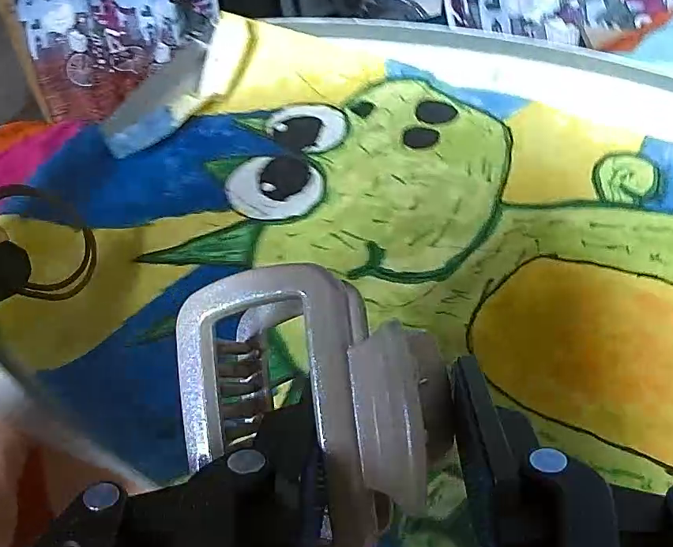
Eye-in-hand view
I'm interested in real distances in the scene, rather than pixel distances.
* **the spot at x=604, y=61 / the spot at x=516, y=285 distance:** 134 mm
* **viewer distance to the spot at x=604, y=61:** 205 mm
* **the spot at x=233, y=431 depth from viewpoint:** 113 mm
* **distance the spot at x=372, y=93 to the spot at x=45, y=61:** 1122 mm
